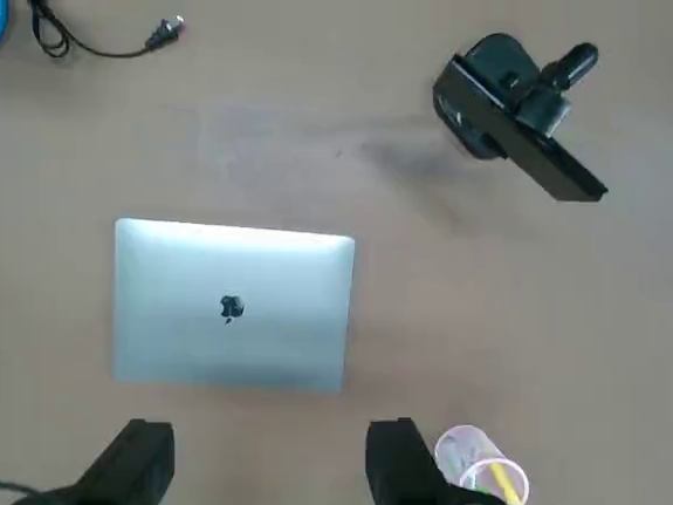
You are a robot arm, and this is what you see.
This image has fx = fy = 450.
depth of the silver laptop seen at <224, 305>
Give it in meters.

The depth is 0.59 m.

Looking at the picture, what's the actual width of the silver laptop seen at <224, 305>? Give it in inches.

I'd put it at 8 in.

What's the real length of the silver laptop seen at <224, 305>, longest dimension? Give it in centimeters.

I make the silver laptop seen at <224, 305> about 30 cm.

